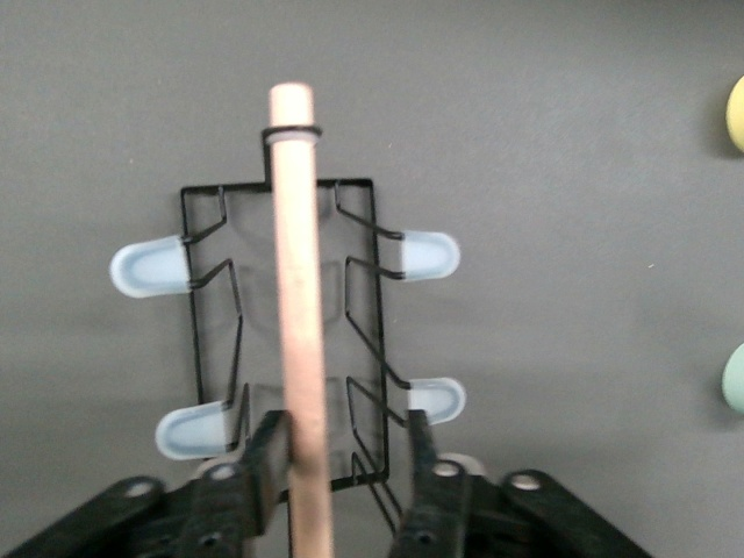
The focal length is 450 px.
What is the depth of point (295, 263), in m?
0.153
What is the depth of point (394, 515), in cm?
36.4
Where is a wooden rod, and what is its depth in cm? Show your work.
Position in the image: (300, 327)
Opposite edges: (279, 321), (322, 319)
Apparent span = sqrt((322 - 279)^2 + (321 - 319)^2) = 43 px
Physical span: about 1.5 cm
Depth = focal length * physical span / apparent span = 450 * 1.5 / 43 = 15.7 cm
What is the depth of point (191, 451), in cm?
16.4
